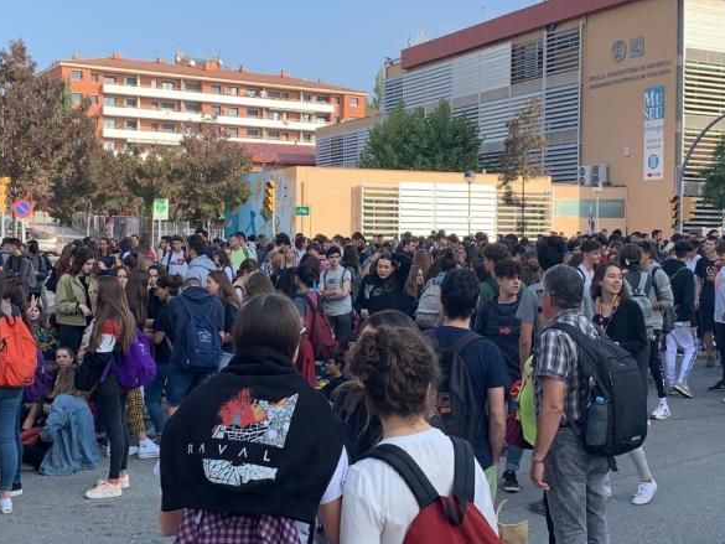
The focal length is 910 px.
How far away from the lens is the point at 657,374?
968cm

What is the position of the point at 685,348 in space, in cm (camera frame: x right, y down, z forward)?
(398, 95, 1132)

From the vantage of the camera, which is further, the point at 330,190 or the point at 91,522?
the point at 330,190

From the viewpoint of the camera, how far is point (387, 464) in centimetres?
261

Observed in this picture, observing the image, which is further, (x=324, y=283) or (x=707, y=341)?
(x=707, y=341)

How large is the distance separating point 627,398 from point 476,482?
5.98ft

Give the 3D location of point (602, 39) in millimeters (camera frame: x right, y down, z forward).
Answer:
(11686, -11334, 44601)

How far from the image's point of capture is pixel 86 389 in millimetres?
7355

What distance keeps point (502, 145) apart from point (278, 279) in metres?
39.9

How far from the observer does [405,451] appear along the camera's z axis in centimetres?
266

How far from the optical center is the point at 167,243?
55.4 ft

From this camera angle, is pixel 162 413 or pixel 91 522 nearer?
pixel 91 522

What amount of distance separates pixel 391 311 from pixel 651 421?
6905 millimetres

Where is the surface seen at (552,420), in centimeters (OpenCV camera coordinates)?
(87, 68, 420)

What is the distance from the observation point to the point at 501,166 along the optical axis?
38.8m

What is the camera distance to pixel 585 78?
4578cm

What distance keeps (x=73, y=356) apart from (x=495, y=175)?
33323mm

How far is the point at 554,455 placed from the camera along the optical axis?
14.5ft

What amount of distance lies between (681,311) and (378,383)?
9691 mm

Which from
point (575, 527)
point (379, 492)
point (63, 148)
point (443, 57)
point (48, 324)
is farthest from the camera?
point (443, 57)

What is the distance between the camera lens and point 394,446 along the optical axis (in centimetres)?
267

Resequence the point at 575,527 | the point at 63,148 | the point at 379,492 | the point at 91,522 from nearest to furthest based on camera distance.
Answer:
the point at 379,492
the point at 575,527
the point at 91,522
the point at 63,148

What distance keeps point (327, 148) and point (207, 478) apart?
62.3 m
